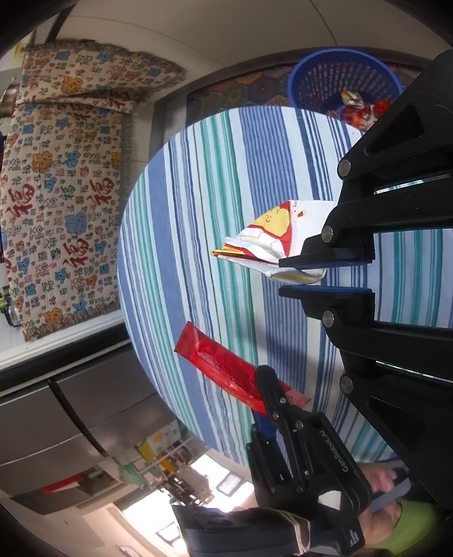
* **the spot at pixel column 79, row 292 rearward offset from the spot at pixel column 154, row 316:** 0.340 m.
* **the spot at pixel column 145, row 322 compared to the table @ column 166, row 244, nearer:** The table @ column 166, row 244.
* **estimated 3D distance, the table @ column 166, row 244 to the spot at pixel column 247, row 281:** 0.162 m.
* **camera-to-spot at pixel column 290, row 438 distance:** 0.110 m.
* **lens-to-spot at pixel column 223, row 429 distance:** 0.369 m.
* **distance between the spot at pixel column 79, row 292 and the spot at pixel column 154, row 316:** 0.602 m.
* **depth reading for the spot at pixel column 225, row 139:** 0.222 m.
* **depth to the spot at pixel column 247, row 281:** 0.253 m.
